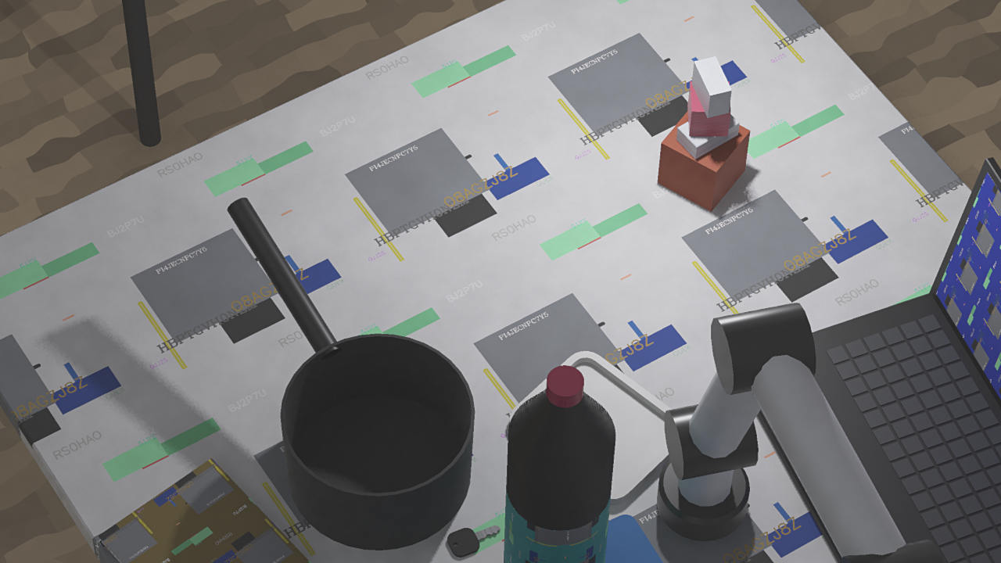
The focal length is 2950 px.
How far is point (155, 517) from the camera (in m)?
2.605
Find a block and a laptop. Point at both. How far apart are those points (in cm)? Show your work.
Block: pixel (712, 87), depth ≈ 272.5 cm
Laptop: pixel (928, 393), depth ≈ 269.5 cm
Offset across the image ≈ 34.4 cm
Depth offset = 272.5 − 269.5 = 3.0 cm
Distance = √(offset across the image² + depth offset²) = √(34.4² + 3.0²) = 34.5 cm
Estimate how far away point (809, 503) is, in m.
2.626
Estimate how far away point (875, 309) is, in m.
2.765
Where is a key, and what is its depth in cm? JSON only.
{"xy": [468, 539], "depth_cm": 260.6}
